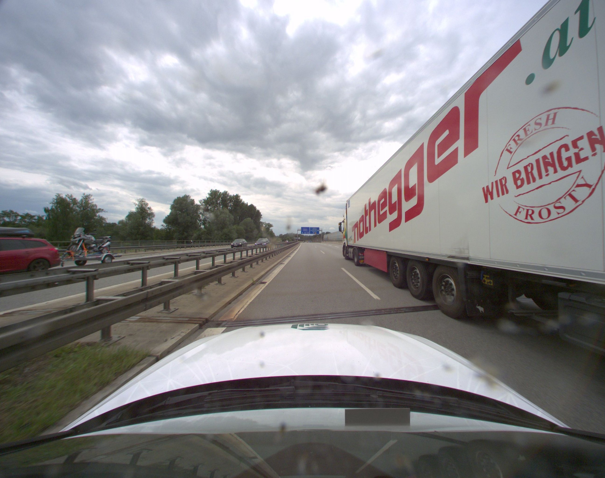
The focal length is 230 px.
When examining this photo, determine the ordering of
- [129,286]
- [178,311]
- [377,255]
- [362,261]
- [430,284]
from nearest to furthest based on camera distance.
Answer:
[178,311]
[430,284]
[129,286]
[377,255]
[362,261]

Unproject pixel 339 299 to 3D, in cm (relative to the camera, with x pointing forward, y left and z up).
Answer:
(575, -84, -155)

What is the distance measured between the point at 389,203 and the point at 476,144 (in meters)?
3.64

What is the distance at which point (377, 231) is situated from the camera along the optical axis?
8.33 m

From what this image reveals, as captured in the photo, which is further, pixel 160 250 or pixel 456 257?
pixel 160 250

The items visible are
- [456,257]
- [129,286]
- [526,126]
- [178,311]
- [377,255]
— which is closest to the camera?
[526,126]

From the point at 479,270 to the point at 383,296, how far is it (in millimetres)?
2813

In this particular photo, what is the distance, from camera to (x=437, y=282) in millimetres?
4795

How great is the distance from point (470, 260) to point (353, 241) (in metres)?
9.24

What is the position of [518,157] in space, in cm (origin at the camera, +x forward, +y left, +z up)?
(272, -255, 95)

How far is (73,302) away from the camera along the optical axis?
4333mm

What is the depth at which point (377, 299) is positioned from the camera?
18.9ft

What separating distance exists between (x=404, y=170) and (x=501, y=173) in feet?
10.1

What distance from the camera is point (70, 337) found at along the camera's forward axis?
2311mm

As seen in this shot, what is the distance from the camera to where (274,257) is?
1832cm

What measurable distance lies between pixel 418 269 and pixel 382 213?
2.67 meters

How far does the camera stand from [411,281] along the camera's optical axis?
5920mm

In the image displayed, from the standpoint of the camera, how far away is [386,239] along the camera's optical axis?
737 cm

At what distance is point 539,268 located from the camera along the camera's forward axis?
254 cm

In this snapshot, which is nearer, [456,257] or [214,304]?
[456,257]

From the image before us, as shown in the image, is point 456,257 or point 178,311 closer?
point 456,257

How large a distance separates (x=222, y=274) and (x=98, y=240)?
10.5m

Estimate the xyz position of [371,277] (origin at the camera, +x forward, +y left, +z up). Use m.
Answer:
(8.80, -2.52, -1.53)
